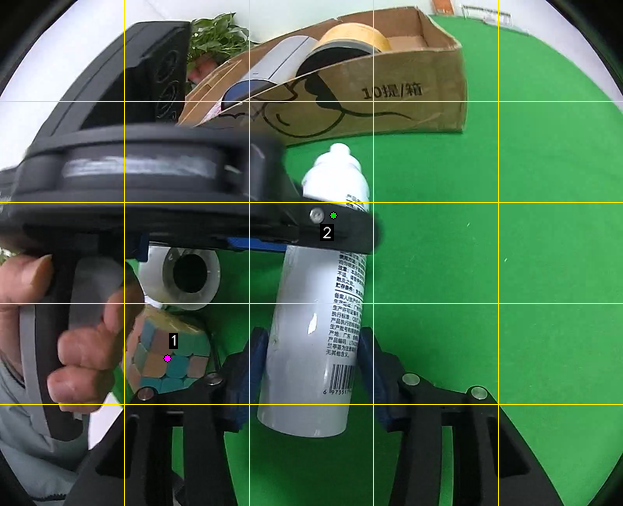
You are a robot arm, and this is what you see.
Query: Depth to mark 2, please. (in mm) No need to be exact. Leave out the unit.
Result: 89
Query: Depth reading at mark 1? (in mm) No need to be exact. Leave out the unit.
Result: 147
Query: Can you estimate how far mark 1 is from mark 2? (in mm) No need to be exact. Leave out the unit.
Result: 158
